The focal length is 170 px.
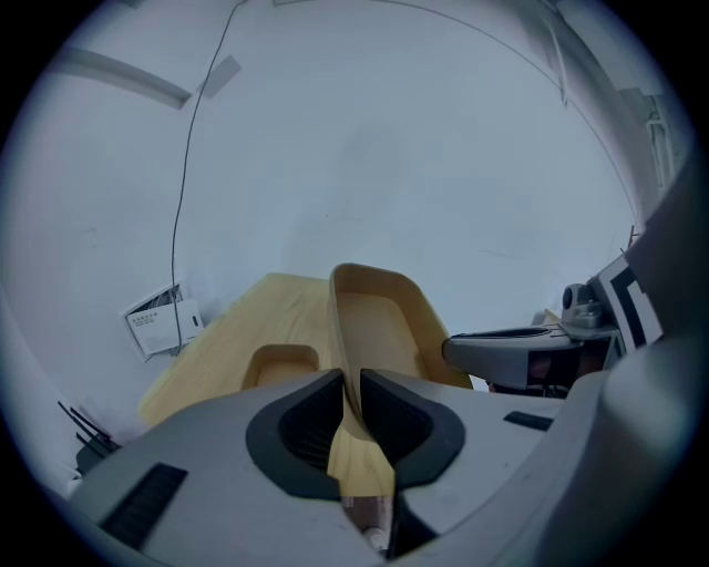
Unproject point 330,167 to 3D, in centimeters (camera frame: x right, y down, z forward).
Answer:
(-7.5, -38.7, 48.7)

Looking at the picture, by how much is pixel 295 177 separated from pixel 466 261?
0.722 meters

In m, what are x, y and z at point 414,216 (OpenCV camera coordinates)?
(0.216, -0.239, 0.545)

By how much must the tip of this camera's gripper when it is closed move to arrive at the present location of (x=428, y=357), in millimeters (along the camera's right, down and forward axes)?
(70, 23, 49)

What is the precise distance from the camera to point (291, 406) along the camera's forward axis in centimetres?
5.5

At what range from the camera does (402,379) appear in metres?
0.087

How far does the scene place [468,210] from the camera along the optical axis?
0.524 metres

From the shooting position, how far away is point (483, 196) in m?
0.497

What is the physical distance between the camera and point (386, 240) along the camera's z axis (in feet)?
1.913

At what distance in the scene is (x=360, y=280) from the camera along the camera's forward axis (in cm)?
19.1

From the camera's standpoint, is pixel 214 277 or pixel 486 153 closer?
pixel 486 153

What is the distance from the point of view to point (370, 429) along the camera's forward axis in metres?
0.084

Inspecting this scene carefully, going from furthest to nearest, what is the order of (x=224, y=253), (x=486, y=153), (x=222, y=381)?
(x=224, y=253), (x=486, y=153), (x=222, y=381)

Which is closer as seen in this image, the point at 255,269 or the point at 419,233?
the point at 419,233

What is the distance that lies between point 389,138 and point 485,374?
64.7 cm

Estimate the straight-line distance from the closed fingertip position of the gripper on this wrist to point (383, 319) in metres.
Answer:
0.080

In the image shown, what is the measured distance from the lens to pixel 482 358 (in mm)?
107

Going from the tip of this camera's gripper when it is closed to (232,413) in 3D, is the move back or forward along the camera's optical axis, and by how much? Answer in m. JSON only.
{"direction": "back", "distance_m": 0.066}

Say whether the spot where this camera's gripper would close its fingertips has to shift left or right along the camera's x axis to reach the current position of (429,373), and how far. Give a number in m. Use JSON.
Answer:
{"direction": "right", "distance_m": 0.071}

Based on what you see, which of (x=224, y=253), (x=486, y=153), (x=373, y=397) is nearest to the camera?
(x=373, y=397)

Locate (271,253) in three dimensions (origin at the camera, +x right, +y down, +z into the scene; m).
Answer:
(-0.316, -0.121, 0.605)

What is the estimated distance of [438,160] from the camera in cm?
46.1

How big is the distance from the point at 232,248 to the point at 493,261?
1105 mm

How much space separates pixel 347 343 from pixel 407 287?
9.9cm

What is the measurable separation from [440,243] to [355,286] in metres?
0.529

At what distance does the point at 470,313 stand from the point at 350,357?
0.792m

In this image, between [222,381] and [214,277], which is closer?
[222,381]
